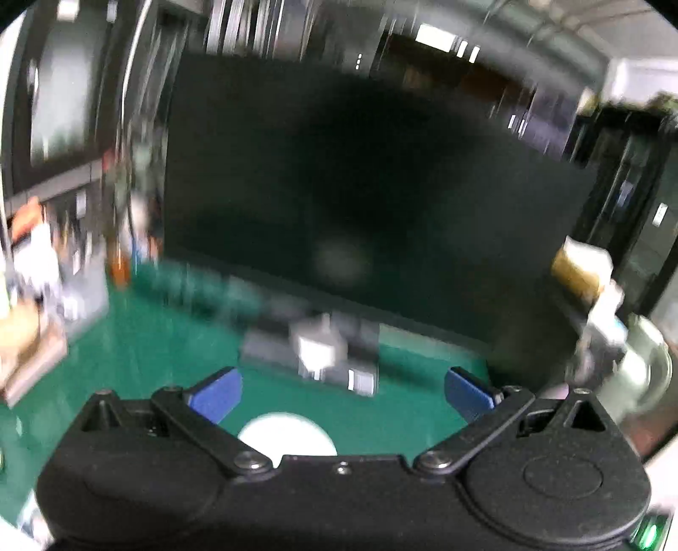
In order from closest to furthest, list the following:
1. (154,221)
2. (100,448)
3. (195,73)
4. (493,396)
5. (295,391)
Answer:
(100,448), (493,396), (195,73), (295,391), (154,221)

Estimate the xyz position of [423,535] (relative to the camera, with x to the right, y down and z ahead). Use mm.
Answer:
(13, 40, 39)

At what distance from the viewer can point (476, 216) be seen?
36.9 centimetres

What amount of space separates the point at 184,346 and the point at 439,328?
0.402 metres

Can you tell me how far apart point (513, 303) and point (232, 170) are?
0.436 meters

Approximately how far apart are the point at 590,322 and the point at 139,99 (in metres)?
1.024

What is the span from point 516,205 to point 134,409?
1.402 ft

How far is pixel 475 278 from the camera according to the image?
0.408 metres

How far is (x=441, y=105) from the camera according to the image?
0.312 m

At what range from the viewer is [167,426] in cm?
7.5

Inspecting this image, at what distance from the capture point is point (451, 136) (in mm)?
327

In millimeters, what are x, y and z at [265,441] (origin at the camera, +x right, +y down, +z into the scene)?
(-88, 165, 315)

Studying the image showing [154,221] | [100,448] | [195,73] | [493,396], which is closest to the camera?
[100,448]

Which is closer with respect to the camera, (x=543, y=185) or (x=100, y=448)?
(x=100, y=448)

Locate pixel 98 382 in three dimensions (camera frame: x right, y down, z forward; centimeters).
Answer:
(-35.5, 13.0, 33.8)

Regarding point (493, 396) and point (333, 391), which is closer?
point (493, 396)

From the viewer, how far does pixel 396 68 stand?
2.297 ft

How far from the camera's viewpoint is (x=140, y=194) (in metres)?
0.536

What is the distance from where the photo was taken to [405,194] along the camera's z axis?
36.9cm

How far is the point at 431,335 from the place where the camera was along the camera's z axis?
1.509 ft

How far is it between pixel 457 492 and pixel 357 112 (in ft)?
1.227

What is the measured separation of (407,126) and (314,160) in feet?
0.391

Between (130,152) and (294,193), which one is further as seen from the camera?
(130,152)
